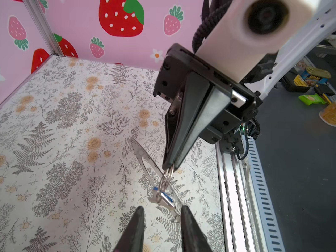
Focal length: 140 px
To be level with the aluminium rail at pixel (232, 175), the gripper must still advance 24 centimetres.
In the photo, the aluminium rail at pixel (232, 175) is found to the right of the gripper.
